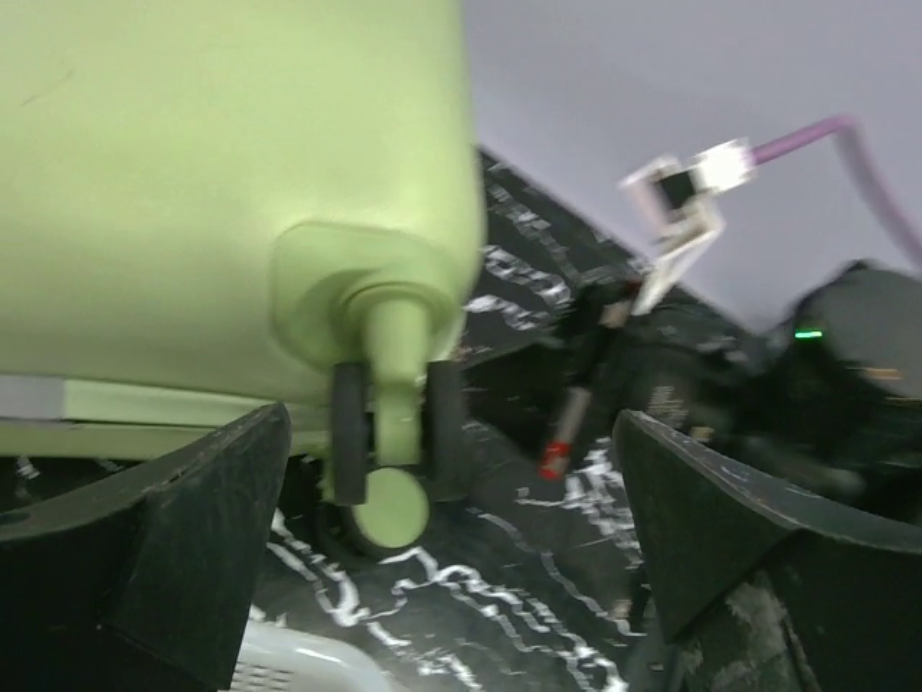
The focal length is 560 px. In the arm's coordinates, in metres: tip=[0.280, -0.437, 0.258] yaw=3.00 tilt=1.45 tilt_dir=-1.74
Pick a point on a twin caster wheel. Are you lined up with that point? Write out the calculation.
Twin caster wheel: pixel (376, 518)
Where the gripper would land if lowered vertically: (344, 589)
Offset right in the picture ≈ 0.008 m
Offset up in the picture ≈ 0.030 m
Picture right, in the arm's axes = (cos(yaw), sin(yaw)) = (cos(3.00), sin(3.00)) = (-0.990, 0.141)
Picture up, in the arm's axes = (-sin(yaw), cos(yaw)) = (-0.141, -0.990)
Move = offset right * picture right + offset up * picture up = 0.008 * (-0.990, 0.141) + 0.030 * (-0.141, -0.990) = (-0.012, -0.029) m
Target = tip + move = (0.280, -0.437) + (-0.012, -0.029) = (0.268, -0.466) m
Length of the move = sqrt((-0.012)^2 + (-0.029)^2) = 0.031 m
Lined up (within 0.02 m)? 0.031 >= 0.02, so no
